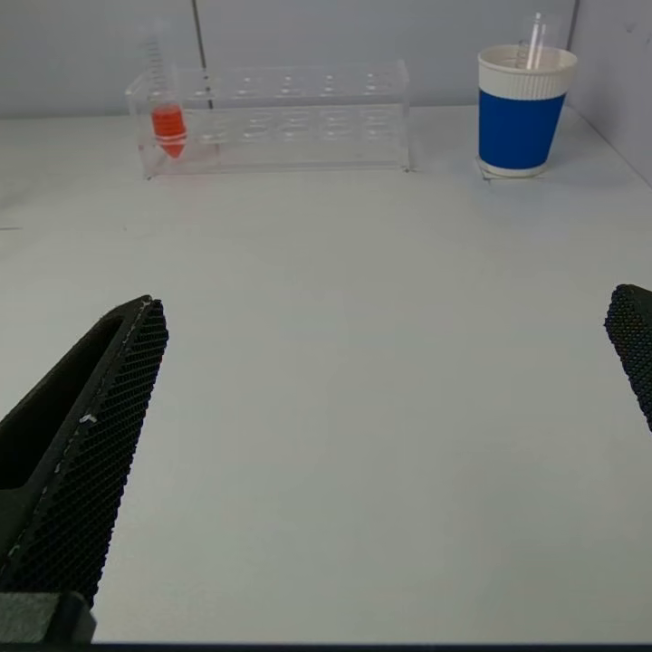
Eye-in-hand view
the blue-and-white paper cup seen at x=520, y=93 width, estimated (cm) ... 6.3
